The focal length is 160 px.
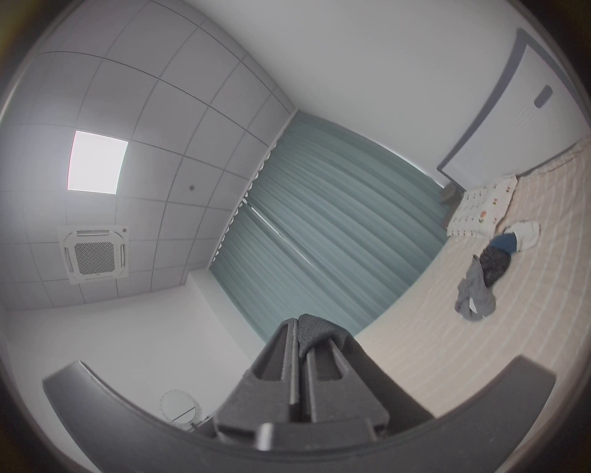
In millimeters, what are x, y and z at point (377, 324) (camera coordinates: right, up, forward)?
(762, -804, 1256)

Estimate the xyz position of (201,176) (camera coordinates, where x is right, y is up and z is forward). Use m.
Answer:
(-1.183, 0.760, 1.775)

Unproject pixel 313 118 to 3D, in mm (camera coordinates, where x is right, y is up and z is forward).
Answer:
(270, 1703, 1958)

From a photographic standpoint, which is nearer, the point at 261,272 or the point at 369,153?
the point at 369,153

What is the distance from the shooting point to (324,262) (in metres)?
1.95

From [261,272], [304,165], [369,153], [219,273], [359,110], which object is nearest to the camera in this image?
[359,110]

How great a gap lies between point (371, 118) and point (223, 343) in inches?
144.47

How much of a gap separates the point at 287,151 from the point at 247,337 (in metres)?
3.01

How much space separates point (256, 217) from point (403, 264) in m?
2.08

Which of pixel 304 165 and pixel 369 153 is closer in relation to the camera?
pixel 369 153

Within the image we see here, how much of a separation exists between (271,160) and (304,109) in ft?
3.01

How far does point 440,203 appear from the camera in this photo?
134.3 centimetres

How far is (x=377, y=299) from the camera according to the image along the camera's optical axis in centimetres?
165.5

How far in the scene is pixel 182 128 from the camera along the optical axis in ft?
3.99

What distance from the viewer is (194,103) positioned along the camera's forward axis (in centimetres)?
112.6

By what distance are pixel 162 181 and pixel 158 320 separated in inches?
85.23

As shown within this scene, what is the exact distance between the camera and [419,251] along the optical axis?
4.760 feet

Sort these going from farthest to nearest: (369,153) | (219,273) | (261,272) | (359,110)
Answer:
(219,273) → (261,272) → (369,153) → (359,110)

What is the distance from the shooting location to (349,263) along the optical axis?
5.938 ft

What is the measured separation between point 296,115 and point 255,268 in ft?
8.11

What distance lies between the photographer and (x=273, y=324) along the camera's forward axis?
7.578 ft

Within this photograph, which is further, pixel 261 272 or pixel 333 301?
pixel 261 272

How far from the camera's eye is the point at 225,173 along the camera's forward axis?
2.02m
